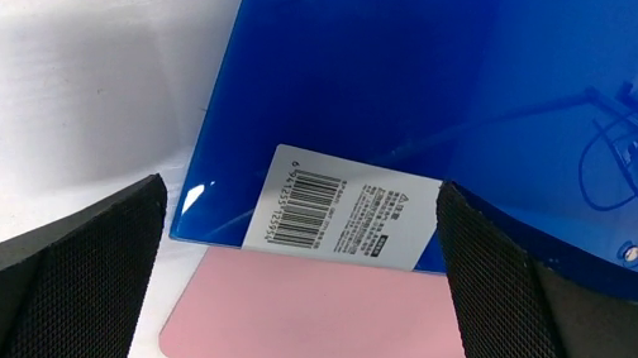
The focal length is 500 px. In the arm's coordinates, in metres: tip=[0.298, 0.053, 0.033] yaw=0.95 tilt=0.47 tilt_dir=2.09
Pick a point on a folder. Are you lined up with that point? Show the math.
Folder: at (484, 36)
Spot straight below the gripper: (289, 162)
Offset right in the image ≈ 0.067 m
Offset up in the image ≈ 0.037 m
Image right, in the arm's axes = (cos(yaw), sin(yaw)) = (cos(0.95), sin(0.95)) = (0.582, 0.813)
Image up, in the arm's axes = (-sin(yaw), cos(yaw)) = (-0.813, 0.582)
Move = offset right × image right + offset up × image up = 0.067 × (0.582, 0.813) + 0.037 × (-0.813, 0.582) = (0.009, 0.076) m
Goal = tip + move = (0.298, 0.053) + (0.009, 0.076) = (0.307, 0.129) m
Distance to move = √(0.009² + 0.076²) = 0.077 m
Lined up (within 0.02 m)? 0.077 ≥ 0.02, so no
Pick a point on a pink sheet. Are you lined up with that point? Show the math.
Pink sheet: at (332, 334)
Spot straight below the gripper: (289, 162)
Offset right in the image ≈ 0.020 m
Offset up in the image ≈ -0.101 m
Image right, in the arm's axes = (cos(yaw), sin(yaw)) = (cos(0.95), sin(0.95)) = (0.582, 0.813)
Image up, in the arm's axes = (-sin(yaw), cos(yaw)) = (-0.813, 0.582)
Move = offset right × image right + offset up × image up = 0.020 × (0.582, 0.813) + (-0.101) × (-0.813, 0.582) = (0.094, -0.043) m
Goal = tip + move = (0.298, 0.053) + (0.094, -0.043) = (0.392, 0.010) m
Distance to move = √(0.094² + (-0.043)²) = 0.103 m
Lined up (within 0.02 m)? 0.103 ≥ 0.02, so no
